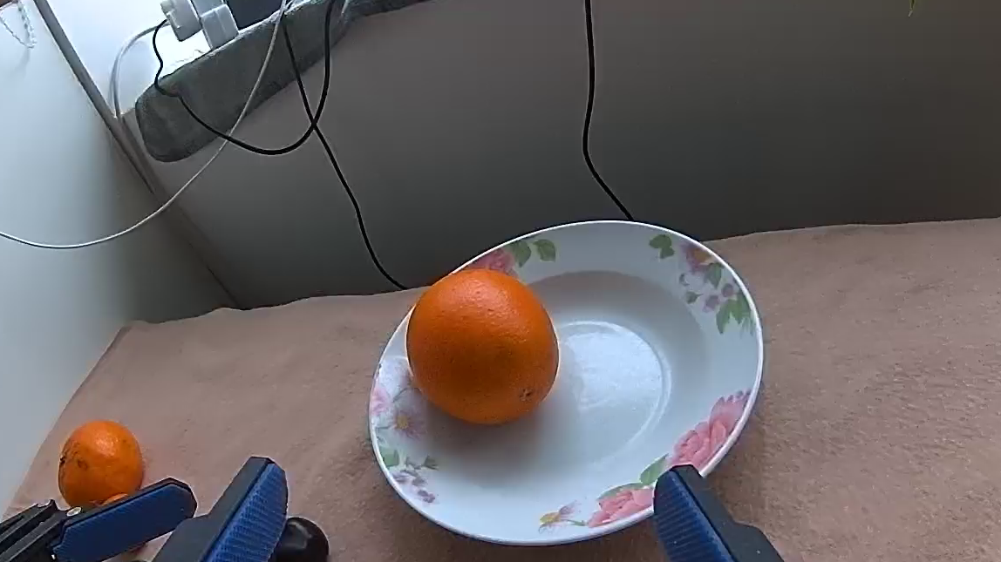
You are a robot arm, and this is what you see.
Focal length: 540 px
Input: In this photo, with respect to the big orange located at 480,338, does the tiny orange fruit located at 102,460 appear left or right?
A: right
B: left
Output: B
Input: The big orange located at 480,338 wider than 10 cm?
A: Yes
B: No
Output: B
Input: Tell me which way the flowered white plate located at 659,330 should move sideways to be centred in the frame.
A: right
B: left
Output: B
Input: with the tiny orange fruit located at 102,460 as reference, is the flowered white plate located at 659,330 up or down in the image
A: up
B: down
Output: A
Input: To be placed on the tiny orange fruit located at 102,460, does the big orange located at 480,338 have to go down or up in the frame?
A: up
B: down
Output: B
